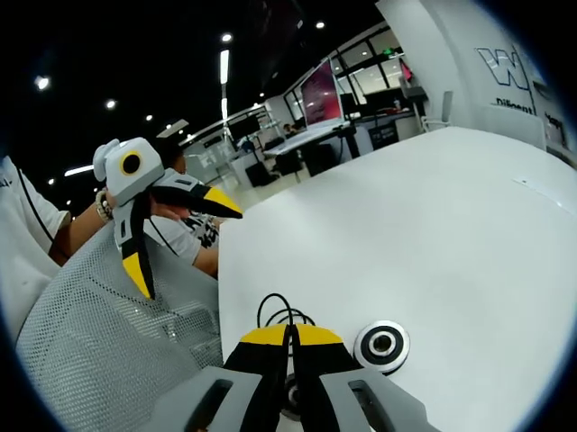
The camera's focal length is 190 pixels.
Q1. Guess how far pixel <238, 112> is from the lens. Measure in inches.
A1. 159.9 inches from the camera.

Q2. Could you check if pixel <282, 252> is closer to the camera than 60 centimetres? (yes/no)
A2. yes

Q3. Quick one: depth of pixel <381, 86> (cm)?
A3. That's 235.8 centimetres.

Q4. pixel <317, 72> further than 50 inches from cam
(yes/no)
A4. no

